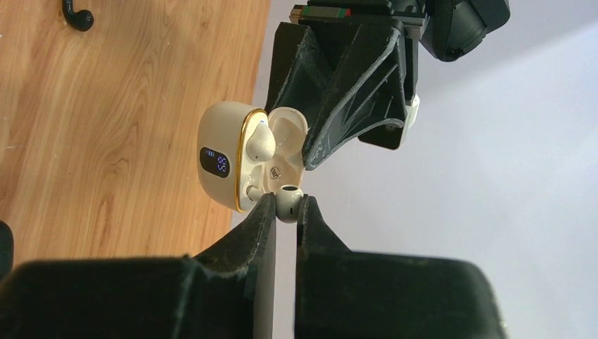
Question: Give your best guess for how wide the white charging case is. I need it in centimetres. Tell me briefly.
Answer: Just about 5.1cm.

Question: Give your best guess for how wide the white earbud at pixel x=260, y=147 is. I need it in centimetres. Tell me briefly.
Answer: Just about 1.3cm.

Question: distance camera the white charging case
I need it in centimetres. Tell me briefly.
Answer: It's 13.9cm away.

